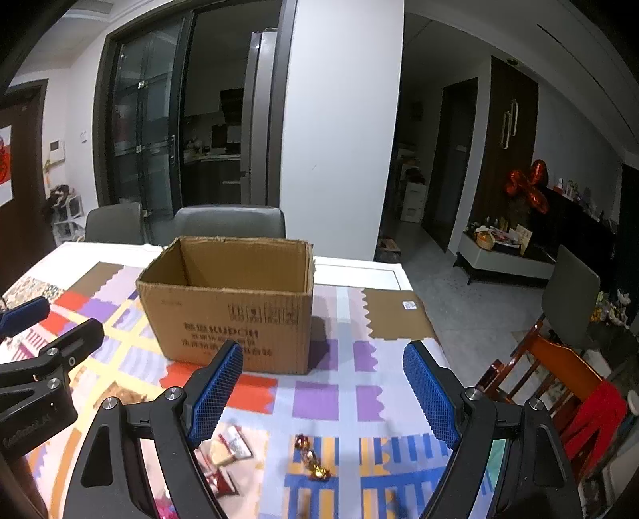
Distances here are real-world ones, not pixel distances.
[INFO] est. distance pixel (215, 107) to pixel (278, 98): 255.0 centimeters
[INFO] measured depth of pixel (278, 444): 24.9 centimeters
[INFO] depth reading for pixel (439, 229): 285.7 centimeters
